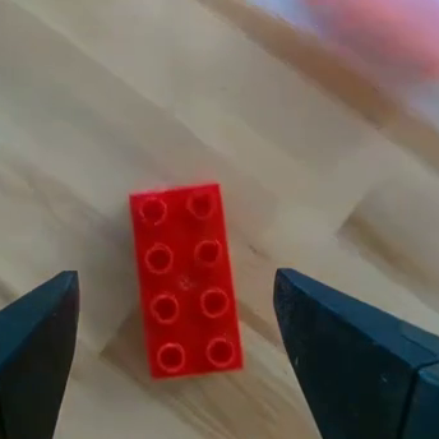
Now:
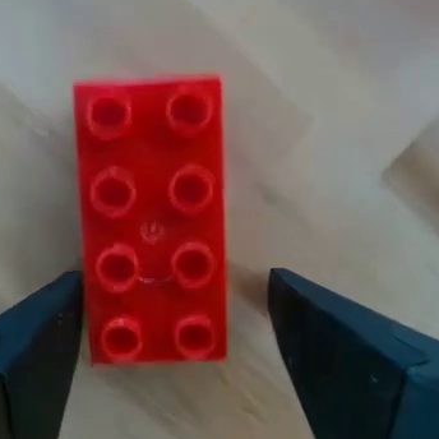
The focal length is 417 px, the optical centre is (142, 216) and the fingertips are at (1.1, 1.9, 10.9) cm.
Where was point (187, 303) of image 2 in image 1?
[213, 329]
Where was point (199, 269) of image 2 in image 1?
[219, 305]
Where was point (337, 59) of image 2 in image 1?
[294, 163]
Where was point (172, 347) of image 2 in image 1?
[206, 361]
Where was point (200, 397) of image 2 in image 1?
[228, 406]
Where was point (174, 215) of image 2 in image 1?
[199, 270]
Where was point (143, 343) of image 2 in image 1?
[186, 360]
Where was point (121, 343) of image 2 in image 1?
[171, 360]
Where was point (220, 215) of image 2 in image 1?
[228, 269]
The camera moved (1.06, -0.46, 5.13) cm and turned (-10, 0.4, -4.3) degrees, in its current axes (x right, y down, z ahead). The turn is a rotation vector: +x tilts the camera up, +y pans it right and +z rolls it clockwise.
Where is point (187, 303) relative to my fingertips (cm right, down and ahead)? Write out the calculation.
Same point in image 1: (213, 329)
Lens distortion: small
Corrected for the turn = (213, 329) rotated by (10, -0.4, 4.3) degrees = (202, 258)
Disparity in y = 258 - 303 = -45 px
Pixels from centre = 258 - 216 = 42 px
Depth = (focal length * move down - pixels from centre * move ahead) / disparity = (417 * (-0.46) - 42 * 5.13) / (-45) = (-191.82 - 215.46) / (-45) = -407.28 / (-45) = 9.1 cm
Right of the camera = (x - centre x) * depth / focal length = (187 - 142) * 9.1 / 417 = 1.0 cm
Down from the camera = (y - centre y) * depth / focal length = (303 - 216) * 9.1 / 417 = 1.9 cm
From the fingertips = (right, down, depth) - fingertips = (1.0, 1.9, 9.1) - (1.1, 1.9, 10.9) = (-0.1, 0.0, -1.8) cm
Between the fingers? yes
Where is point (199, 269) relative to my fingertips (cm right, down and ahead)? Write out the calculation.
Same point in image 1: (219, 305)
Lens distortion: small
Corrected for the turn = (219, 305) rotated by (10, -0.4, 4.3) degrees = (210, 236)
Disparity in y = 236 - 269 = -33 px
Pixels from centre = 236 - 216 = 20 px
Depth = (focal length * move down - pixels from centre * move ahead) / disparity = (417 * (-0.46) - 20 * 5.13) / (-33) = (-191.82 - 102.6) / (-33) = -294.42 / (-33) = 8.9 cm
Right of the camera = (x - centre x) * depth / focal length = (199 - 142) * 8.9 / 417 = 1.2 cm
Down from the camera = (y - centre y) * depth / focal length = (269 - 216) * 8.9 / 417 = 1.1 cm
From the fingertips = (right, down, depth) - fingertips = (1.2, 1.1, 8.9) - (1.1, 1.9, 10.9) = (0.1, -0.8, -2.0) cm
Between the fingers? maybe
